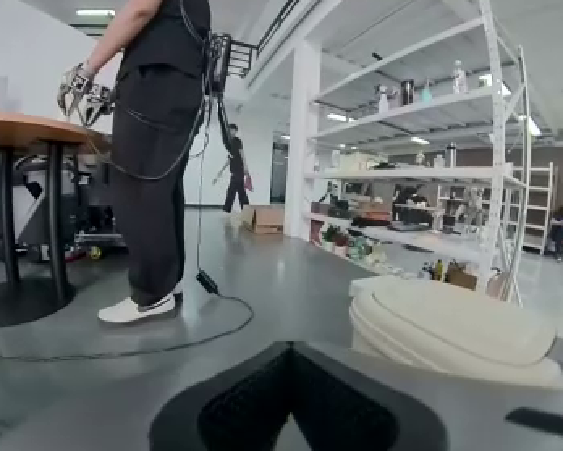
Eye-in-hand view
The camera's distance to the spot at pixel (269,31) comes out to 3.7 metres.
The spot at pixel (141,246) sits 0.8 metres from the camera.
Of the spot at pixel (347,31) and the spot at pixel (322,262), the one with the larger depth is the spot at pixel (347,31).
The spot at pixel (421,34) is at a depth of 2.2 metres.
